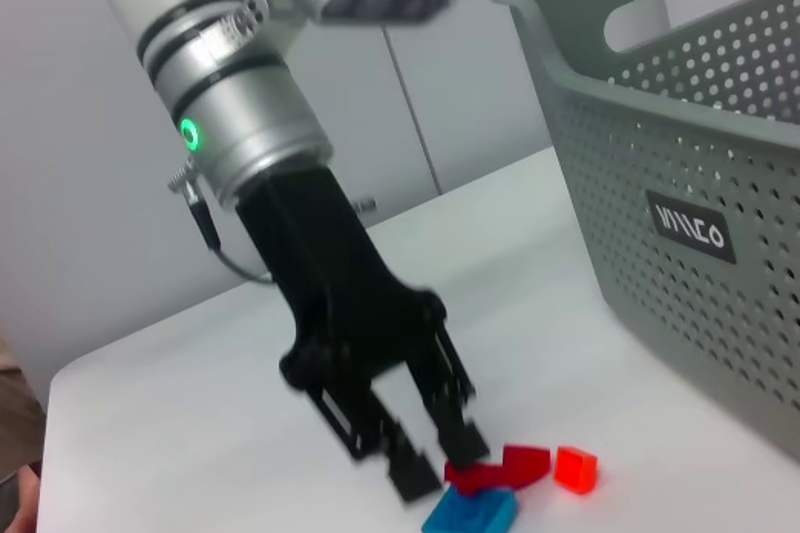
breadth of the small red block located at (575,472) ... 0.019 meters
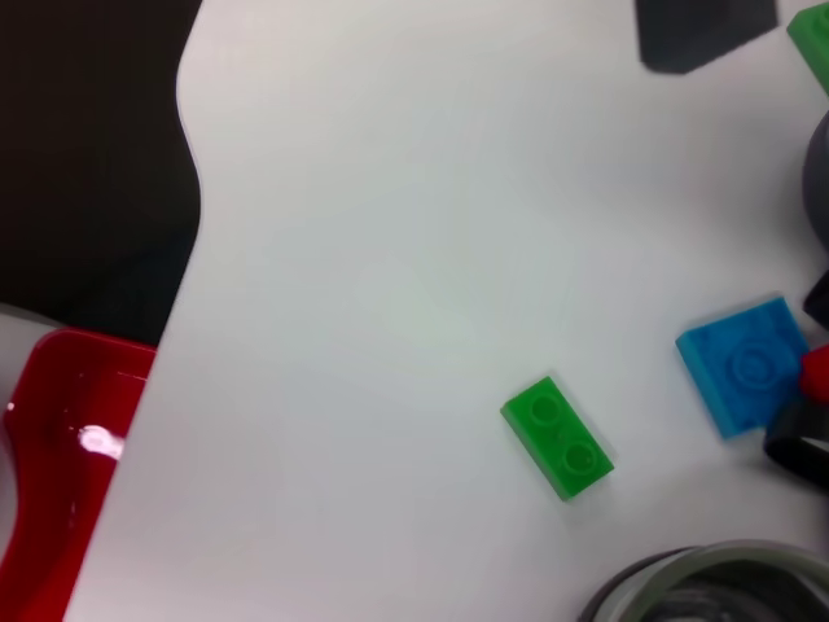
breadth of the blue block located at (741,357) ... 0.035 meters
